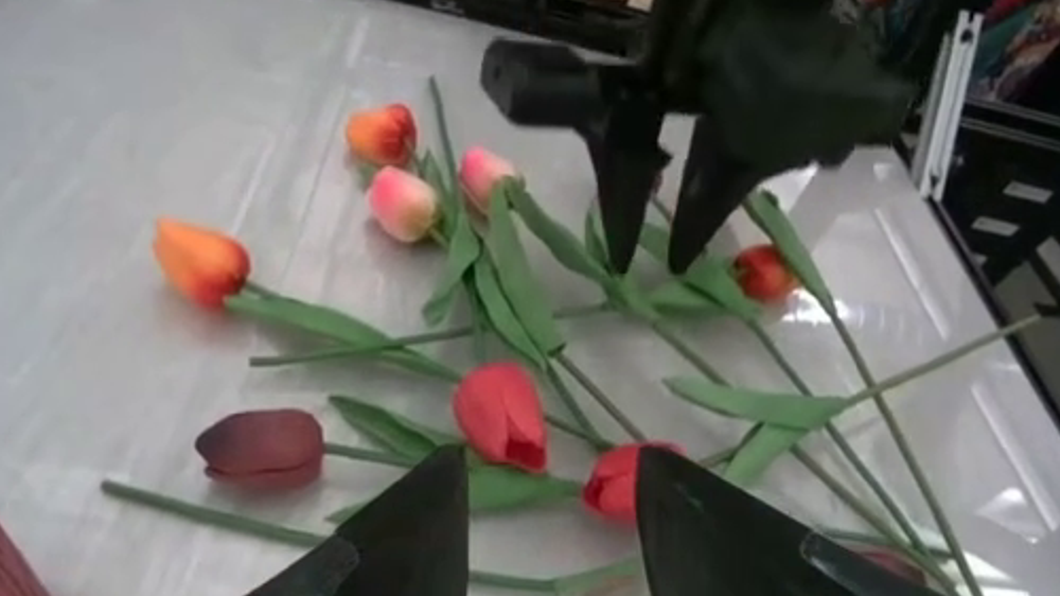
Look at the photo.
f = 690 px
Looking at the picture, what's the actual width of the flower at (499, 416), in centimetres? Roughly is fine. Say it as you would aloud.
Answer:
Three centimetres
